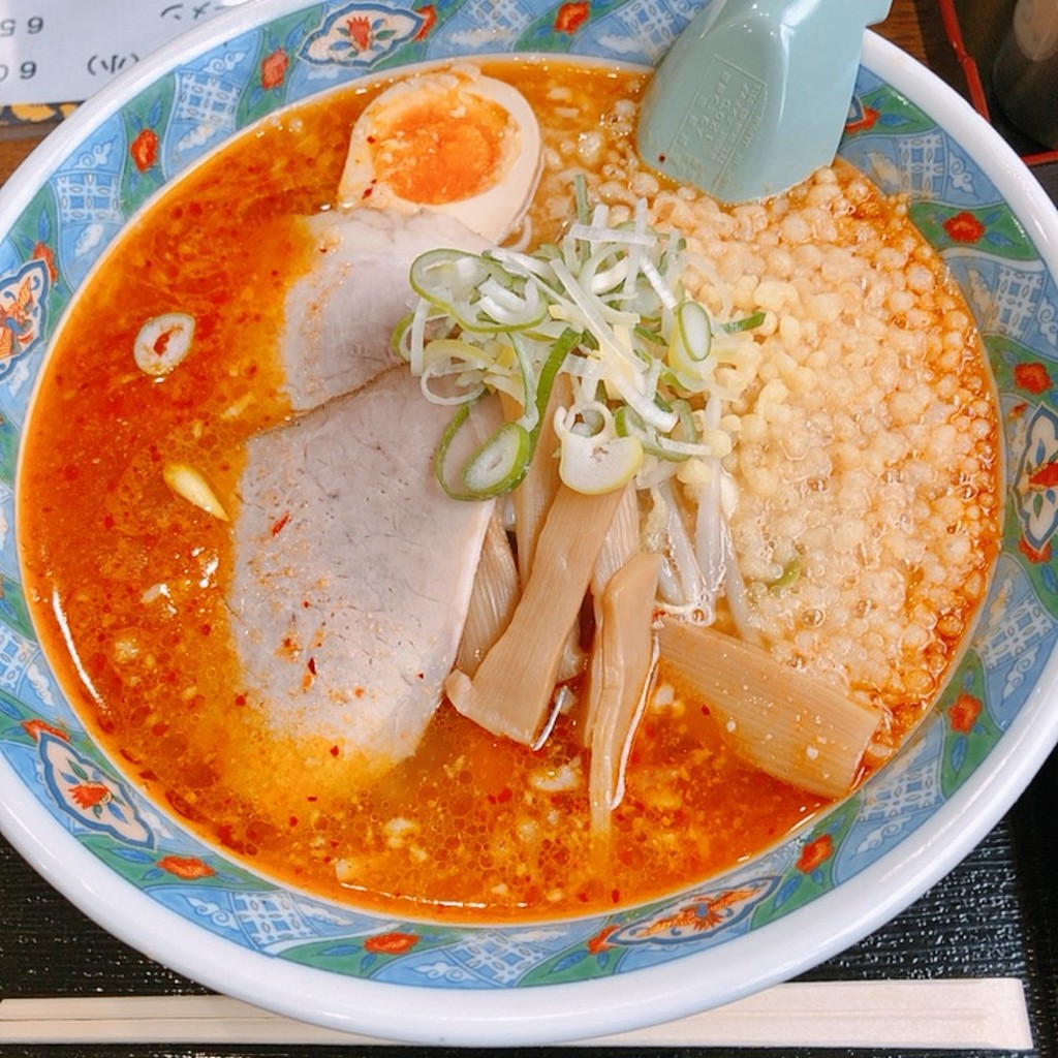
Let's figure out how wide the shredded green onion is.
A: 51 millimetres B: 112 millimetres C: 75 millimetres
C
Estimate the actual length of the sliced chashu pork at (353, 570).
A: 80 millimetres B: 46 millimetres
A
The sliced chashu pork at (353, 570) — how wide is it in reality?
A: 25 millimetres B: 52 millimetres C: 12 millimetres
B
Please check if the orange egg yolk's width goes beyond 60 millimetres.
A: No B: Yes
A
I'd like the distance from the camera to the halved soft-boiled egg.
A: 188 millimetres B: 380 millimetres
B
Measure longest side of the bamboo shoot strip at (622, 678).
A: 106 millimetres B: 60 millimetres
B
